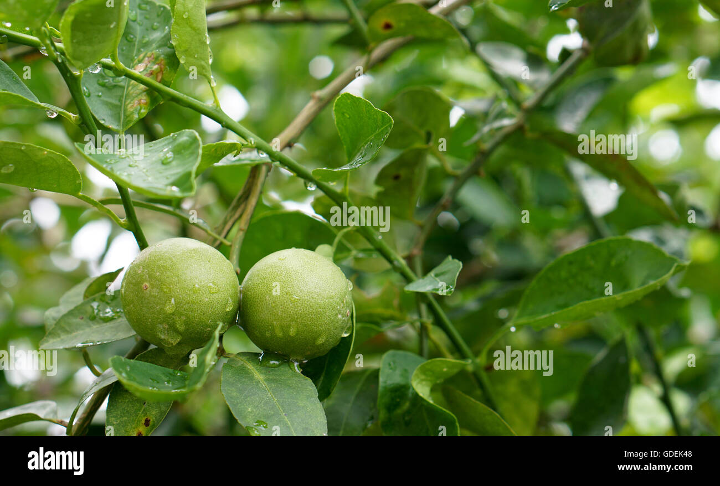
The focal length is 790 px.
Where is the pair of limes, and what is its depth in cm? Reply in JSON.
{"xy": [215, 296], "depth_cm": 29.9}
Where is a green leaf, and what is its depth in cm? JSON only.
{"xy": [591, 278], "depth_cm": 39.2}
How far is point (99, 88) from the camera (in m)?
0.328
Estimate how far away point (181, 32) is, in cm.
32.1
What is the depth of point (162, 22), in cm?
34.3
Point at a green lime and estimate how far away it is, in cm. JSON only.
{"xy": [179, 294], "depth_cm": 29.4}
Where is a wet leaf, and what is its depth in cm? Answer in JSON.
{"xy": [271, 398], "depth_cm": 29.4}
